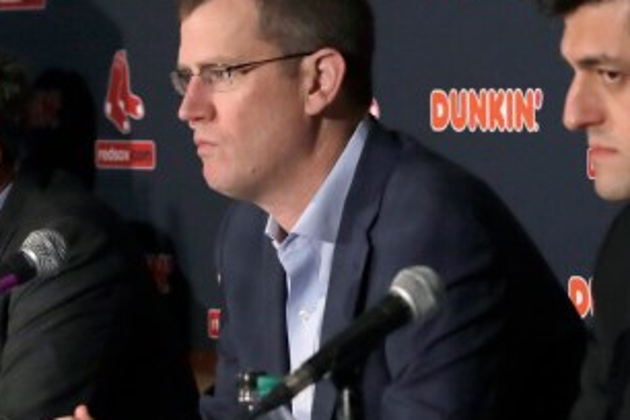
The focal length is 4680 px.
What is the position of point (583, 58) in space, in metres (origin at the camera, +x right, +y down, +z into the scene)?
(0.33, -0.19, 5.77)

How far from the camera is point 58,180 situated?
8476 mm

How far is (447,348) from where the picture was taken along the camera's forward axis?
250 inches

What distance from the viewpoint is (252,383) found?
5.29m

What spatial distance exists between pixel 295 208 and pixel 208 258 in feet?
12.3

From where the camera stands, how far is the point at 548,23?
30.8ft

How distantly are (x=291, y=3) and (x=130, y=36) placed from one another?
4123mm

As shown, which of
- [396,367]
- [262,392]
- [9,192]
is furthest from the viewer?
[9,192]

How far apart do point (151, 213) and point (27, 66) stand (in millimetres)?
807

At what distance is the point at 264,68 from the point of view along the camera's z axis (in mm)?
6965

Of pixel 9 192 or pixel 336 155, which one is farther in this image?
pixel 9 192

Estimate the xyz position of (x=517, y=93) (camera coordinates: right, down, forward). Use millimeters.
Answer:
(411, -236, 9487)

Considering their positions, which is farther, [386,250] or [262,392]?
[386,250]

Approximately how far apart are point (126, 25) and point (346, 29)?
13.5ft

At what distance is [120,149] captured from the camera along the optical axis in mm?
11125

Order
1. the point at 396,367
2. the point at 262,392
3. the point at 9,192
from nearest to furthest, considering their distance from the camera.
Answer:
the point at 262,392 < the point at 396,367 < the point at 9,192

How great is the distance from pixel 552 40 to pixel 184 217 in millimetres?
1687

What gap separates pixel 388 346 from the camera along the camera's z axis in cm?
645

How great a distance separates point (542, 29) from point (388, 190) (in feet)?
8.72

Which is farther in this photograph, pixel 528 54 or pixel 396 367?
pixel 528 54

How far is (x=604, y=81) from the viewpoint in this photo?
5.77 meters

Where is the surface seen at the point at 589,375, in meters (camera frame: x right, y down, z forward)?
(0.36, 0.22, 6.20)

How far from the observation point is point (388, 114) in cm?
999
